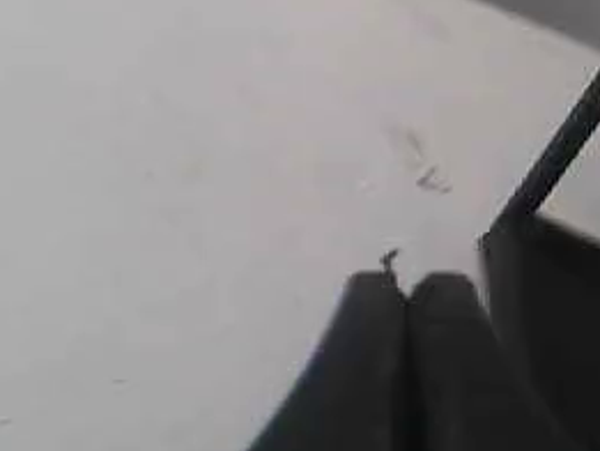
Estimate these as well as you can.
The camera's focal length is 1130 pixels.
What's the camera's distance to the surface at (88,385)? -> approximately 363 mm
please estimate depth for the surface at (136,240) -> approximately 426 mm
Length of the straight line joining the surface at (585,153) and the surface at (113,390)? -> approximately 394 mm
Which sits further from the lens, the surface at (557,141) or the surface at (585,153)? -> the surface at (585,153)
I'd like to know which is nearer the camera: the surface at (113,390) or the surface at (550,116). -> the surface at (113,390)
